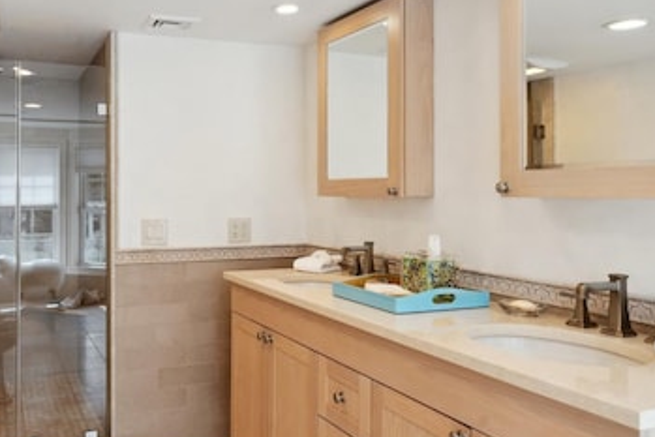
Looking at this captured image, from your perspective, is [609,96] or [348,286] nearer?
[609,96]

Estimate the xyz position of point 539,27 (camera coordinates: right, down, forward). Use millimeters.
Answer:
(588, -549, 1786)

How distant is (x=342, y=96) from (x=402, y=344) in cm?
137

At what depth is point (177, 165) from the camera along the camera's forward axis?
290 cm

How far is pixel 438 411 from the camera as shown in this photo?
156 cm

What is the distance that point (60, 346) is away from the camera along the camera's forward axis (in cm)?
298

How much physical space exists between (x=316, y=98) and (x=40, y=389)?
213 centimetres

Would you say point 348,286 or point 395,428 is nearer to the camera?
point 395,428

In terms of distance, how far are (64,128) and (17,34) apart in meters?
0.52

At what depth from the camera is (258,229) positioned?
10.3 feet

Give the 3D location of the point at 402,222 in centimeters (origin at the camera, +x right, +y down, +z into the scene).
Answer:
(30, 1, 258)

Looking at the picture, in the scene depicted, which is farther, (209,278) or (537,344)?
(209,278)

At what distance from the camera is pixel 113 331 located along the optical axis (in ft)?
9.17

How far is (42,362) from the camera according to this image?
9.68 feet

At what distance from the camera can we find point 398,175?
2343 millimetres

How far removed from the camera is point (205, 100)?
2.96m

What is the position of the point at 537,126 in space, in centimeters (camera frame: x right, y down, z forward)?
(59, -27, 182)

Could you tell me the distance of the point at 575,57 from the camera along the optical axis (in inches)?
67.6

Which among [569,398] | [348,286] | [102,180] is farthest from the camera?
[102,180]

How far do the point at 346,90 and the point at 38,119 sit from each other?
1622mm

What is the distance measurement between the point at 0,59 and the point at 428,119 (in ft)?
7.39

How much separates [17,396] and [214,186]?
1.53 metres

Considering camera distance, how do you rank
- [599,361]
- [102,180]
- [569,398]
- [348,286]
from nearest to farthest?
[569,398] → [599,361] → [348,286] → [102,180]
